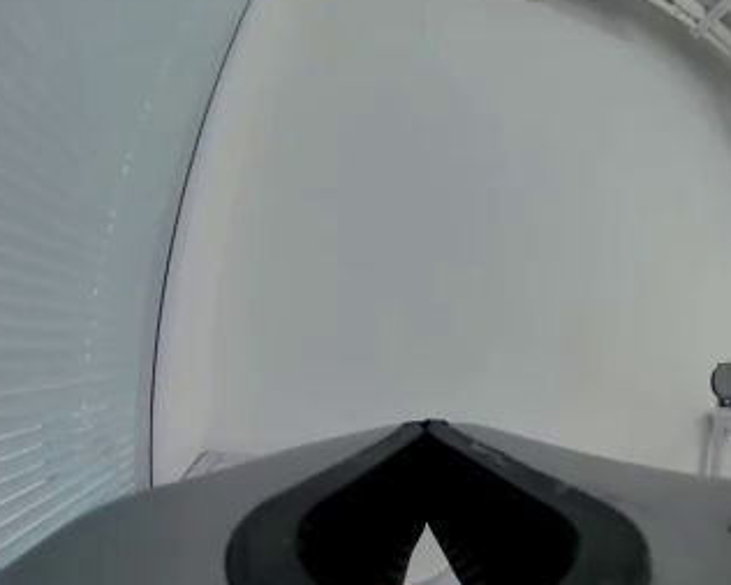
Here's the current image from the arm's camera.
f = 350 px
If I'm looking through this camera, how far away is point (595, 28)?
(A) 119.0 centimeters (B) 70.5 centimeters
(A) 119.0 centimeters
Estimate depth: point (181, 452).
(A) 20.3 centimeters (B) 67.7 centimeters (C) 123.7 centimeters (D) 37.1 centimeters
(B) 67.7 centimeters
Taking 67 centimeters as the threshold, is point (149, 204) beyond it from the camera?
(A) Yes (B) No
(B) No
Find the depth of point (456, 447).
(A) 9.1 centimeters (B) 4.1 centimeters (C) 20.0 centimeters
(A) 9.1 centimeters
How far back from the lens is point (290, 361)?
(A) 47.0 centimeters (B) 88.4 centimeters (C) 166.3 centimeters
(B) 88.4 centimeters
